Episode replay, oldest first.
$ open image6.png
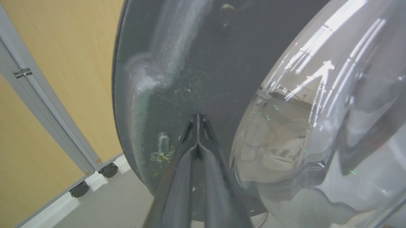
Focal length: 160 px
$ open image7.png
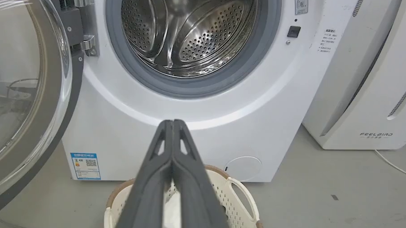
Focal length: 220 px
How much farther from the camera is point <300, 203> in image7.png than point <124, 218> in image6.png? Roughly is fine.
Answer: 15 centimetres
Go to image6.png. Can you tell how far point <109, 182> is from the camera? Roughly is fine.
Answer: Approximately 69 centimetres
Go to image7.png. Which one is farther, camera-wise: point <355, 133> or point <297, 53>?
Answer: Point <355, 133>
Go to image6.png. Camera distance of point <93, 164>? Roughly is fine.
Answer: Approximately 66 centimetres
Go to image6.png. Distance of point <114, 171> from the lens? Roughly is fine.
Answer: Approximately 72 centimetres
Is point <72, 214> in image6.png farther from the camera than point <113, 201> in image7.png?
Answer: Yes
